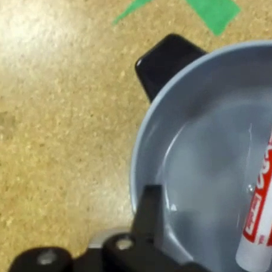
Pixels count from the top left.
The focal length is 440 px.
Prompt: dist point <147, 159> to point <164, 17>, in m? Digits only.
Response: 0.098

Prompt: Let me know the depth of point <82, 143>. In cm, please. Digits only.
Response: 25.3

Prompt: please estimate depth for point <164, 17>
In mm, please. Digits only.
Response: 264

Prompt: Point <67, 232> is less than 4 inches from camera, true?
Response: No

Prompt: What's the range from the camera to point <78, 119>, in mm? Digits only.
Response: 256

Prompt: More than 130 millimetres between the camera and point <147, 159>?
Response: Yes

